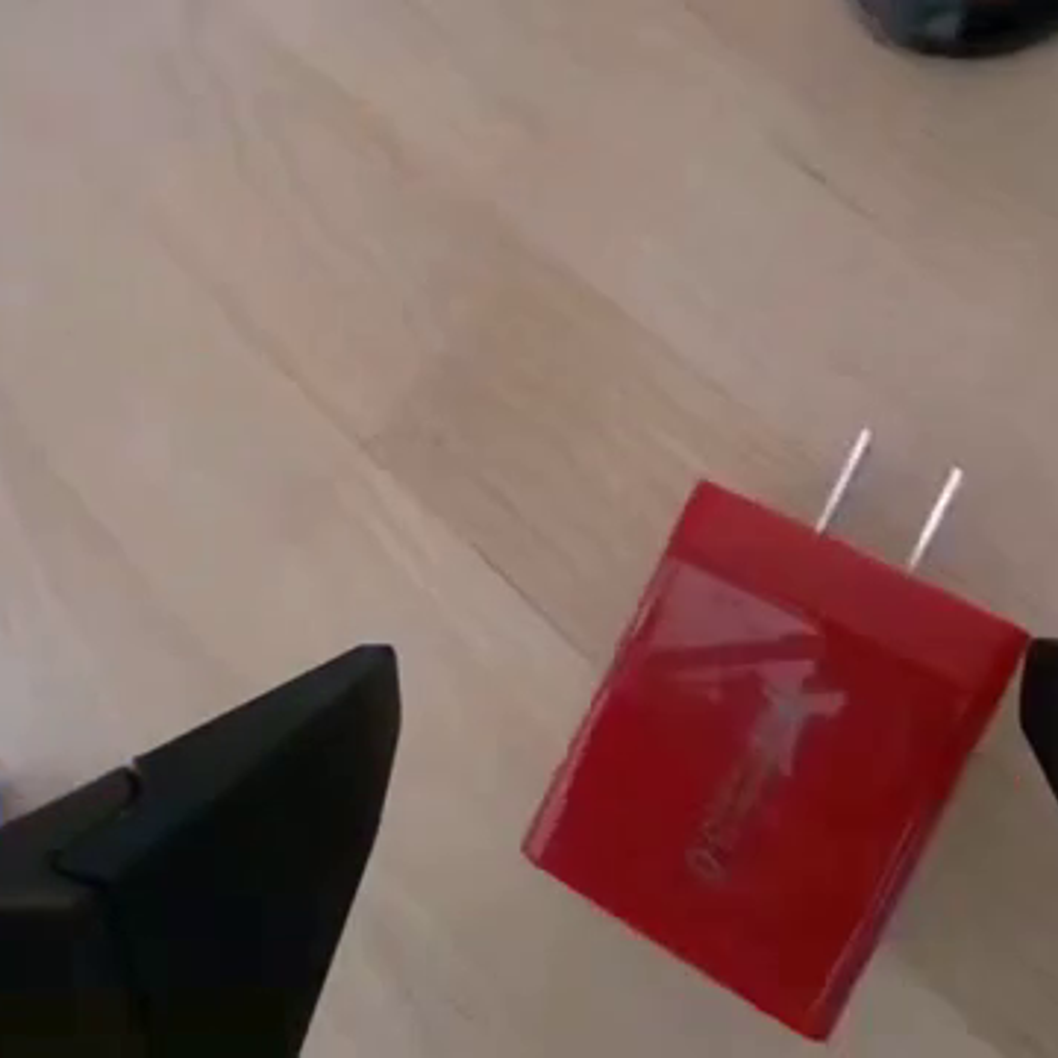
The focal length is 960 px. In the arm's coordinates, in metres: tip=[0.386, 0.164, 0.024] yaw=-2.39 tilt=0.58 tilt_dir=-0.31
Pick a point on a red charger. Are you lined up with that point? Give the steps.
Red charger: pixel (803, 686)
Where the gripper would land: (744, 686)
Offset right in the image ≈ 0.007 m
Offset up in the image ≈ 0.000 m
Image right, in the arm's axes = (cos(yaw), sin(yaw)) = (cos(-2.39), sin(-2.39)) = (-0.731, -0.683)
Image up, in the arm's axes = (-sin(yaw), cos(yaw)) = (0.683, -0.731)
Move = offset right * image right + offset up * image up = 0.007 * (-0.731, -0.683) + 0.000 * (0.683, -0.731) = (-0.005, -0.005) m
Target = tip + move = (0.386, 0.164) + (-0.005, -0.005) = (0.381, 0.159) m
Length of the move = sqrt((-0.005)^2 + (-0.005)^2) = 0.007 m
Lined up (within 0.02 m)? 0.007 < 0.02, so yes
